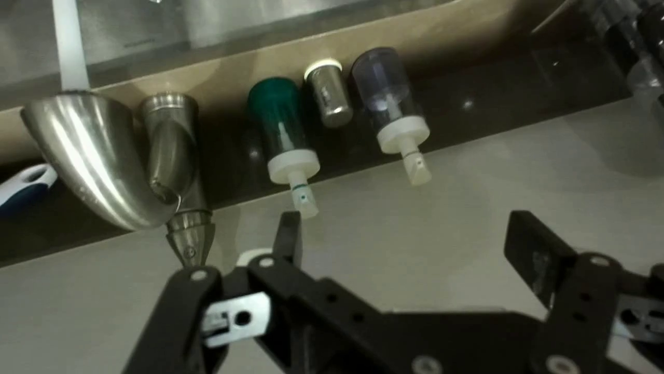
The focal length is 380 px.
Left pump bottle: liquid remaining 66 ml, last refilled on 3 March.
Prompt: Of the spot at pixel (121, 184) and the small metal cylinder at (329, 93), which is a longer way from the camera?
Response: The small metal cylinder at (329, 93)

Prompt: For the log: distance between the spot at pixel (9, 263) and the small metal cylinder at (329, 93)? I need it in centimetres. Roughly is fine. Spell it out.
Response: Forty-six centimetres

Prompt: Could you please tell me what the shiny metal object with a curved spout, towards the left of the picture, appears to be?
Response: A faucet

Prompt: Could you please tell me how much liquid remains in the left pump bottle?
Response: The left pump bottle has 66 ml of liquid remaining.

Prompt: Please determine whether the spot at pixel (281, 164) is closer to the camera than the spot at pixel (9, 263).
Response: Yes

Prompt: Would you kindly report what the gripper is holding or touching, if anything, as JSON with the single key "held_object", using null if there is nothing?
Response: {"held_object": null}

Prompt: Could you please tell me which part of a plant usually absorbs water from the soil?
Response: The roots

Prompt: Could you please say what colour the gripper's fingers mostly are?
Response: Black

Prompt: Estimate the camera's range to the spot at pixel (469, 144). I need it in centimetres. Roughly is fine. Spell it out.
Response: Fifty-four centimetres

